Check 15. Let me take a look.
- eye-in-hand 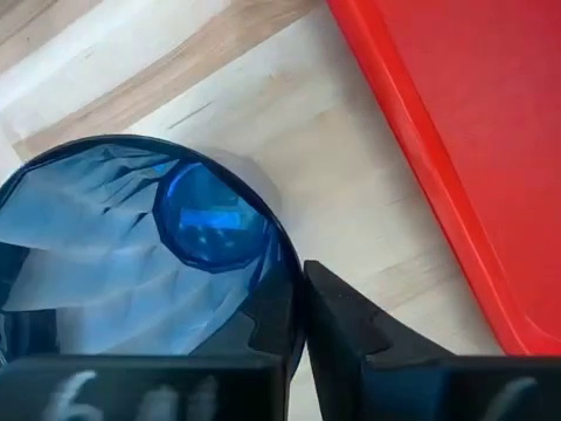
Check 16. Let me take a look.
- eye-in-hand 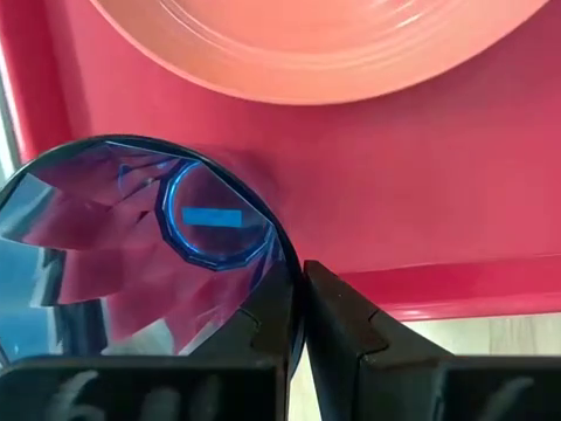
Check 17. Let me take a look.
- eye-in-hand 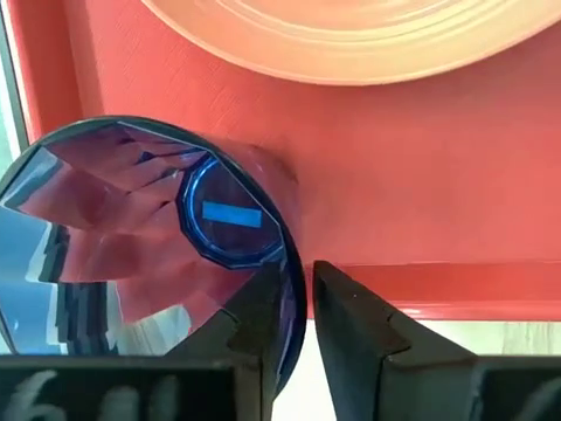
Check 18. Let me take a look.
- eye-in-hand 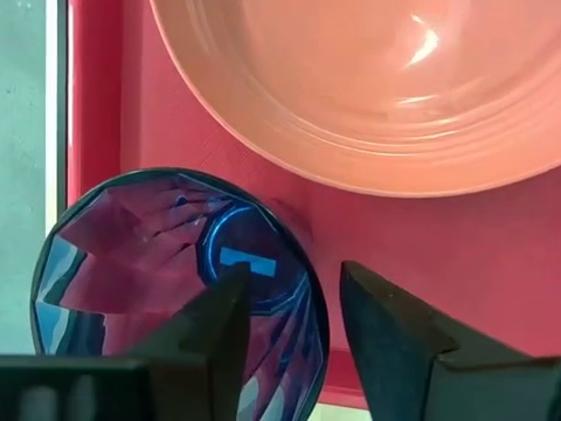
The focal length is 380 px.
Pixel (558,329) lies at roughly 19.3 cm from the camera.
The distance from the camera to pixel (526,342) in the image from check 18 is 19.5 cm.
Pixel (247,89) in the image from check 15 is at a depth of 19.0 cm.
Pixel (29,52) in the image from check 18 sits 118.8 cm from the camera.
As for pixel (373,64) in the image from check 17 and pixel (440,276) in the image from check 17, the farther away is pixel (440,276) in the image from check 17.
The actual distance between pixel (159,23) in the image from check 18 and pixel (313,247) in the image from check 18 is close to 13.8 cm.
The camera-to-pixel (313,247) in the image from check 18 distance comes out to 21.1 cm.
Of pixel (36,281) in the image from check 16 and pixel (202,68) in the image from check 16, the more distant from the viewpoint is pixel (202,68) in the image from check 16.
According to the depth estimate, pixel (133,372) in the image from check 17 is 3.4 cm from the camera.
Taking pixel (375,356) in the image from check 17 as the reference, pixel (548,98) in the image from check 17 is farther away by 11.1 cm.
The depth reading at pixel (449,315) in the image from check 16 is 18.7 cm.
